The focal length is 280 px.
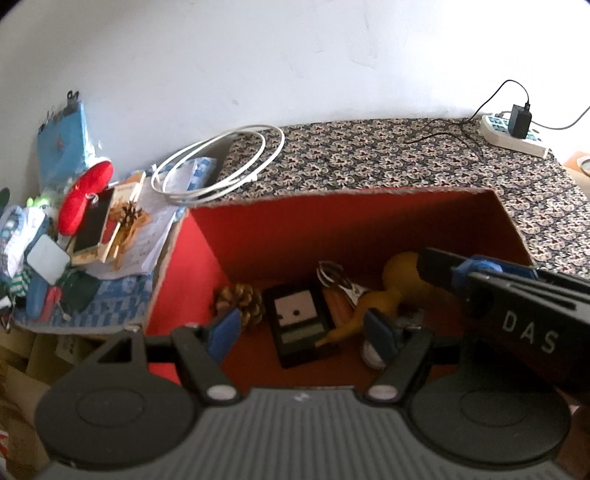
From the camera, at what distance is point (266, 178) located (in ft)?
1.482

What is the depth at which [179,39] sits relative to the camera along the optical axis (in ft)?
1.304

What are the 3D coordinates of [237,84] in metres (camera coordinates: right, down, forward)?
(-0.140, -0.339, 0.496)

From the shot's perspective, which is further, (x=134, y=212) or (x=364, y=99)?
(x=364, y=99)

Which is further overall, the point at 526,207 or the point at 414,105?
the point at 414,105

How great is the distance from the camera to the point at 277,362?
25.6cm

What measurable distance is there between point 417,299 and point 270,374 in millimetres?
163

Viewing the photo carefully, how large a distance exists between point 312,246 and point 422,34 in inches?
19.53

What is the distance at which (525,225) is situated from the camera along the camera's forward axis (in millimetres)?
320

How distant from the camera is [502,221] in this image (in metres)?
0.191

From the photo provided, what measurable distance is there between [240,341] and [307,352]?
0.075 m

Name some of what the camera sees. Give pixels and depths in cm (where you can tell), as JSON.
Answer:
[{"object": "yellow gourd", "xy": [400, 283], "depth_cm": 25.1}, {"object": "black meter", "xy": [300, 323], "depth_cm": 26.2}, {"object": "pine cone", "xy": [241, 301]}, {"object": "metal clip", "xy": [337, 277], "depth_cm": 28.4}, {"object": "coiled white cable", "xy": [221, 166]}, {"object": "red cardboard box", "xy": [332, 229], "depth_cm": 25.6}]

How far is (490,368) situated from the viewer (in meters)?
0.061

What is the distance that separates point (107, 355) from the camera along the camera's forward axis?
0.069m

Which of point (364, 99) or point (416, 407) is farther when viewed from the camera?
point (364, 99)

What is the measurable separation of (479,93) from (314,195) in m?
0.562

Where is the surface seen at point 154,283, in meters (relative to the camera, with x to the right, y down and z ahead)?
(-0.212, 0.053, 0.347)

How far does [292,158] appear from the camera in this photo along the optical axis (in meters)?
0.479
